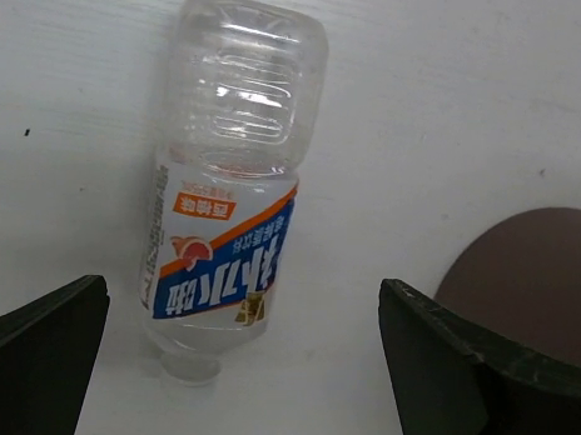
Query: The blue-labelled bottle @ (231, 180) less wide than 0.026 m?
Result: No.
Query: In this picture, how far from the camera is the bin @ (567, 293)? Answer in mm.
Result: 240 mm from the camera.
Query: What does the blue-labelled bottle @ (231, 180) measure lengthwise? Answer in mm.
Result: I'd guess 180 mm.
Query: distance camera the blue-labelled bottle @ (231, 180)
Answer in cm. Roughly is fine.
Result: Depth: 20 cm.
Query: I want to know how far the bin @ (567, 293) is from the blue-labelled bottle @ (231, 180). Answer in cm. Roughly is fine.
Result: approx 18 cm
